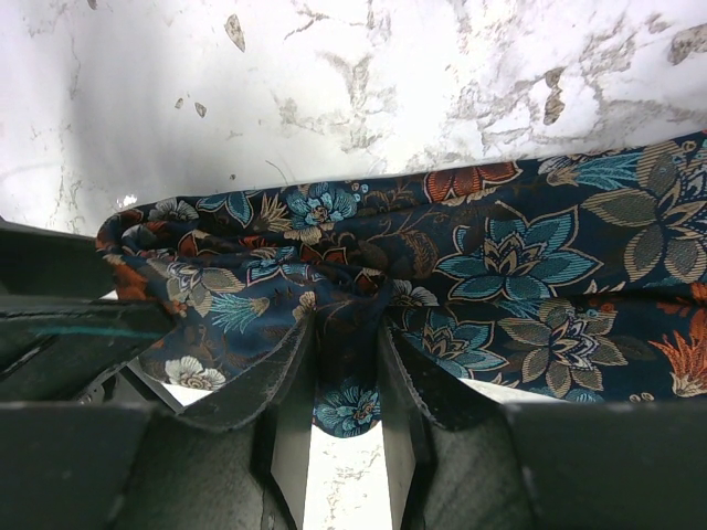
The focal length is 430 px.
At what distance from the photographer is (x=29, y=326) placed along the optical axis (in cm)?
13.0

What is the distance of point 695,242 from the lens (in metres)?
0.091

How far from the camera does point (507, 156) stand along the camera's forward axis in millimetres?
116

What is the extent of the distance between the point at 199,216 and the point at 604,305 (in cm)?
14.7

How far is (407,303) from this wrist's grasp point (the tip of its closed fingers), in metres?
0.023

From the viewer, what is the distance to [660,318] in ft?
0.341

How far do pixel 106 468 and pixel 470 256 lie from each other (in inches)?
4.14

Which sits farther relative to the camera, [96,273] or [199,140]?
[96,273]

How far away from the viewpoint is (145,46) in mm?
165

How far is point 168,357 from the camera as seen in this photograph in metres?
0.170

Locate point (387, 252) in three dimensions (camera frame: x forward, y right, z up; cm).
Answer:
(13.6, 1.1, 0.4)

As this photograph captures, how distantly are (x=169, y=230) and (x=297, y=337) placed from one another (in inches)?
3.40

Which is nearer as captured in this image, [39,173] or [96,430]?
[96,430]

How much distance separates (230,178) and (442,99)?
90 mm

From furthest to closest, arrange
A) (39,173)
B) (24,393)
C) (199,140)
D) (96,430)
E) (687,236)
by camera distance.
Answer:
1. (39,173)
2. (199,140)
3. (24,393)
4. (687,236)
5. (96,430)

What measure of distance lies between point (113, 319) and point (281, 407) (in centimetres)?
9.7

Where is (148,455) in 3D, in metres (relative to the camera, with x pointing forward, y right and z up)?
(0.034, -0.016, -0.015)

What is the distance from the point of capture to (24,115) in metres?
0.226

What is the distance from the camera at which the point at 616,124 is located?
0.101 m

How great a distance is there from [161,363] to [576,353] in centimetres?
15.0

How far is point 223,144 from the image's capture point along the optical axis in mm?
165

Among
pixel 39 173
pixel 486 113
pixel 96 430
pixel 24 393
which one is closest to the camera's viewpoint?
pixel 96 430

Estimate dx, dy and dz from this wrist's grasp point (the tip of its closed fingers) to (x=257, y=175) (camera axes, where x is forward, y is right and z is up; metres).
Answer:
(0.013, -0.033, 0.055)

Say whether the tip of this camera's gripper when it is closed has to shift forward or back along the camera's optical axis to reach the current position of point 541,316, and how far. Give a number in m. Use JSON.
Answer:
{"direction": "back", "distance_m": 0.028}

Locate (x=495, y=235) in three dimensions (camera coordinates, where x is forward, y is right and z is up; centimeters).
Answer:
(11.6, 3.9, 0.8)

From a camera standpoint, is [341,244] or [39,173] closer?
[341,244]

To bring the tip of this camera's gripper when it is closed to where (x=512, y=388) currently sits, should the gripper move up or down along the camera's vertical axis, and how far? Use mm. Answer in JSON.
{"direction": "down", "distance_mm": 18}
